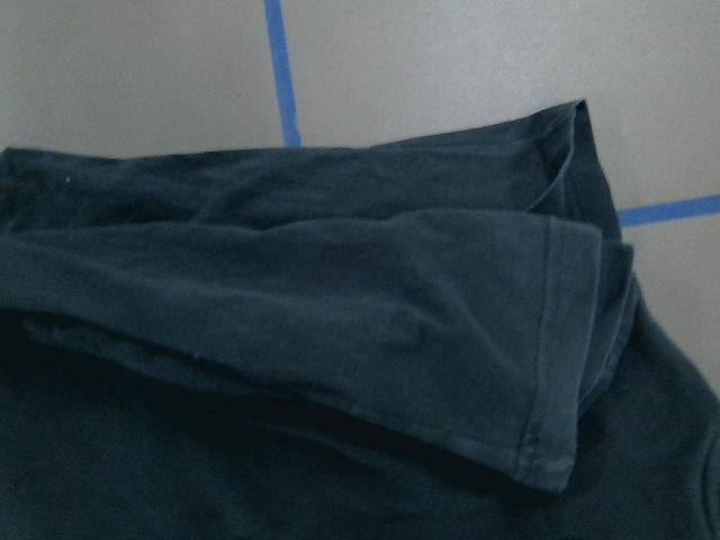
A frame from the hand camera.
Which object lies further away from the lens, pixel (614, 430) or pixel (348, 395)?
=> For pixel (614, 430) versus pixel (348, 395), the deeper object is pixel (614, 430).
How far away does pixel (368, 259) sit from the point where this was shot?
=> From the viewpoint of this photo, pixel (368, 259) is 0.236m away.
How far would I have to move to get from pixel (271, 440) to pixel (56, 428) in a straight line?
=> The actual distance between pixel (271, 440) and pixel (56, 428) is close to 0.111m.
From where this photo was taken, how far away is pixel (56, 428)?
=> Pixel (56, 428) sits 0.262m from the camera.
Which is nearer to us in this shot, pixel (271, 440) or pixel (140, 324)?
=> The nearer to the camera, of pixel (271, 440) and pixel (140, 324), is pixel (140, 324).
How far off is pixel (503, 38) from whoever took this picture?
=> The photo places pixel (503, 38) at a depth of 0.297m.
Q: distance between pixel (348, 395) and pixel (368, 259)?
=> The distance separating pixel (348, 395) and pixel (368, 259) is roughly 0.062m.
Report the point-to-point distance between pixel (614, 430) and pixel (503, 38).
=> Measured point to point, pixel (614, 430) and pixel (503, 38) are 0.217m apart.
